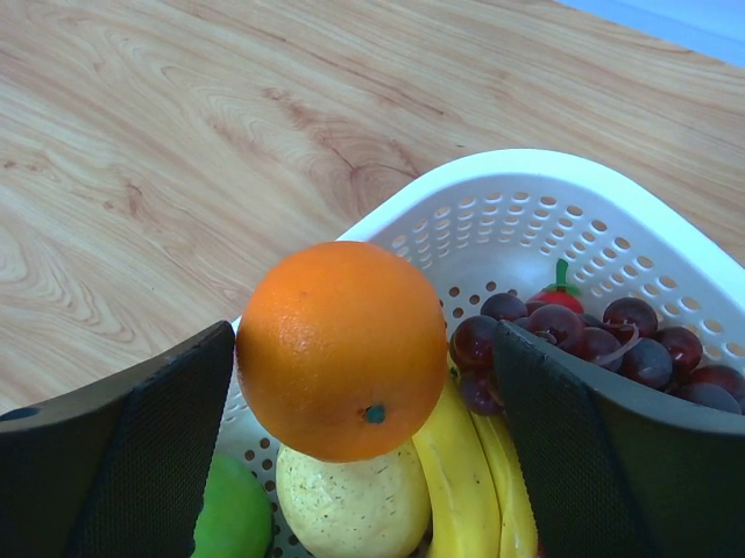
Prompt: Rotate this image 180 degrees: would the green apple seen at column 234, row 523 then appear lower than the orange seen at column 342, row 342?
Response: No.

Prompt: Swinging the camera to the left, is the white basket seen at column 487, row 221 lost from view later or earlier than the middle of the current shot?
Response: Earlier.

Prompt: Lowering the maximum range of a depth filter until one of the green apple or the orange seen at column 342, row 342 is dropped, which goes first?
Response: The green apple.

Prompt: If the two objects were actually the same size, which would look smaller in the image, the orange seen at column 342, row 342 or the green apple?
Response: The green apple.

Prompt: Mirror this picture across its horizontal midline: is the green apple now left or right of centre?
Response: Left.

